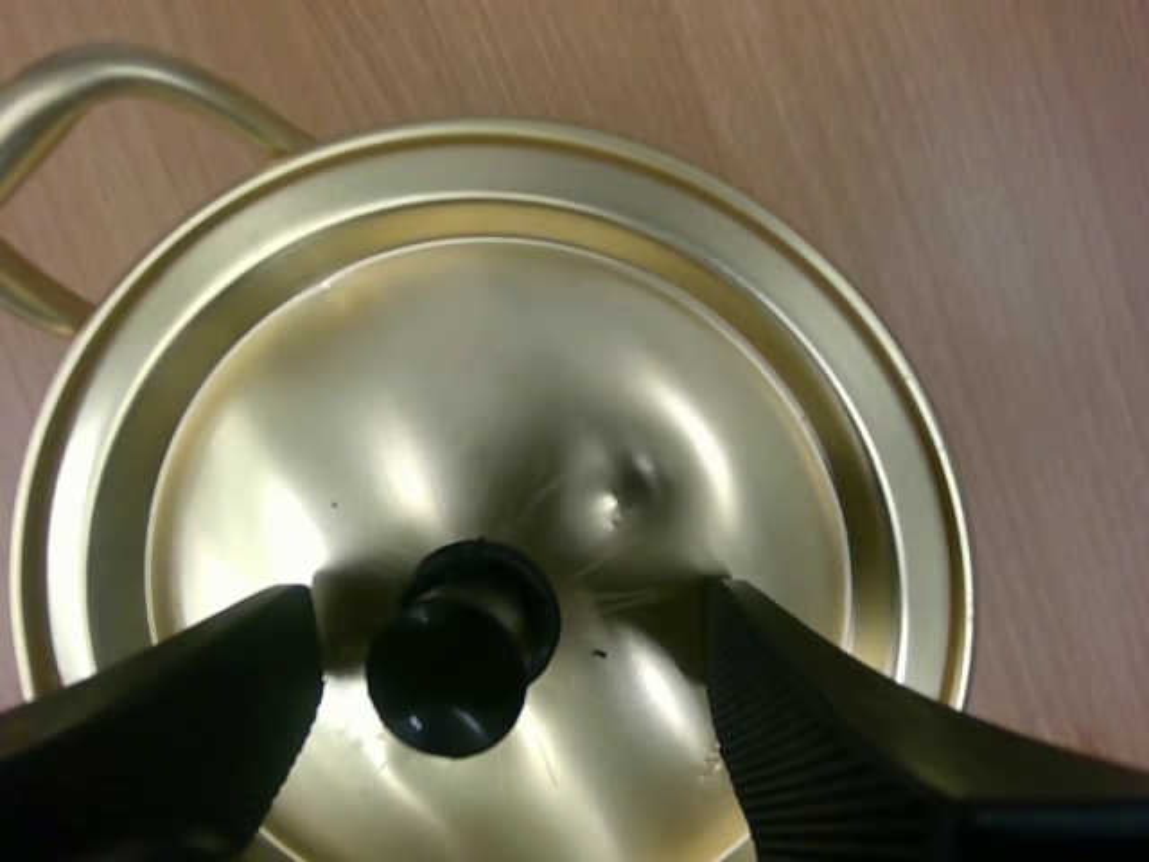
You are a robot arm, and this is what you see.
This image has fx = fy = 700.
Is the black knob too wide for the jaws at an opening of 4 cm? (Y/N)
N
With the lid as the reference, is the black knob down or up on screen?
down
